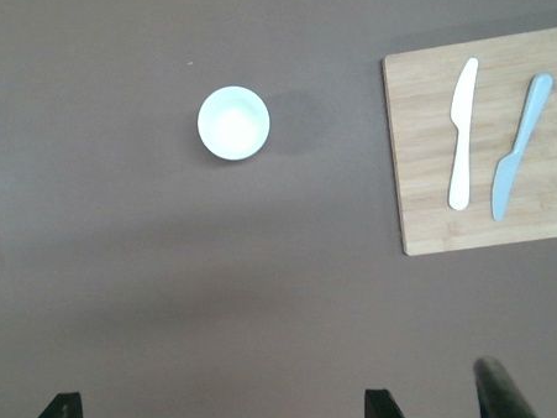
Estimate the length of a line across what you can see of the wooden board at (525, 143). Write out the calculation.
True span ≈ 23.7 cm
Edge pixels: (512, 35), (538, 237)
Span in the image = sqrt((538 - 512)^2 + (237 - 35)^2) = 204 px
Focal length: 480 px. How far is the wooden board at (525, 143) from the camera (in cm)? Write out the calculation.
Depth = focal length * true span / span in the image = 480 * 23.7 / 204 = 55.8 cm
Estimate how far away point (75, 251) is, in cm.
62.2
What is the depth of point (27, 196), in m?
0.617
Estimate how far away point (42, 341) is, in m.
0.641
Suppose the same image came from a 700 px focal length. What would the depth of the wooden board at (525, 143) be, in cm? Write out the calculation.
Depth = focal length * true span / span in the image = 700 * 23.7 / 204 = 81.3 cm
